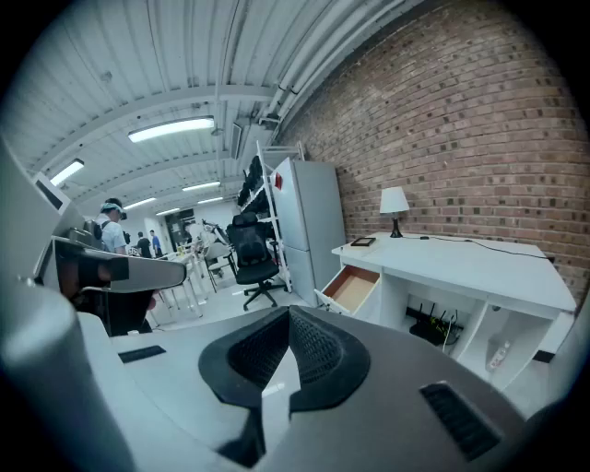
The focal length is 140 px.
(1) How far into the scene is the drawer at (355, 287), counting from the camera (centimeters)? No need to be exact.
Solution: Approximately 88 centimeters.
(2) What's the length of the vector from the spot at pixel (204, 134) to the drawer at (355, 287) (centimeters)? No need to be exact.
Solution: Best guess: 340 centimeters.
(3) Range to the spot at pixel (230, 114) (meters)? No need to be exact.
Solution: Close to 1.79 meters.
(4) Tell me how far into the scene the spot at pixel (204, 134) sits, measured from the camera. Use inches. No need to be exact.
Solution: That's 82 inches.
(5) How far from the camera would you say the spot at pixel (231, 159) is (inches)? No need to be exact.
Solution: 125 inches.
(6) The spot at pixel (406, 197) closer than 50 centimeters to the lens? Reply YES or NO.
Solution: NO
